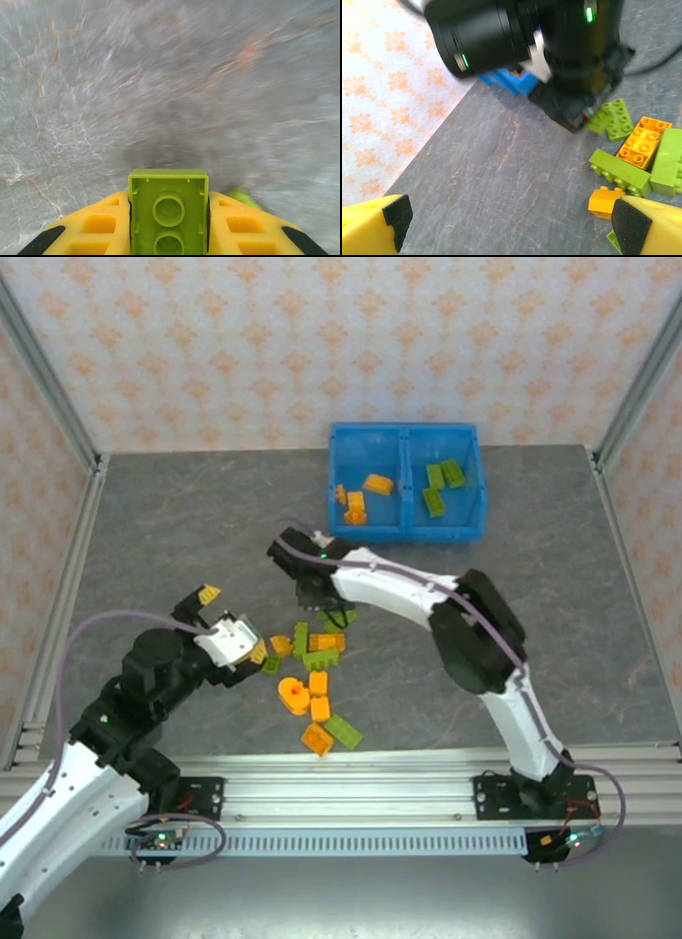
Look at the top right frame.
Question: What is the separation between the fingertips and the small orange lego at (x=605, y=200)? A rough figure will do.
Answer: Approx. 167 mm

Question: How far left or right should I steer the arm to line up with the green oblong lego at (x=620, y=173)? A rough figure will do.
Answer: Right 118 mm

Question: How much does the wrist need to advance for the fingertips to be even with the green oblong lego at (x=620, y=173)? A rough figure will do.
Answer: Approx. 115 mm

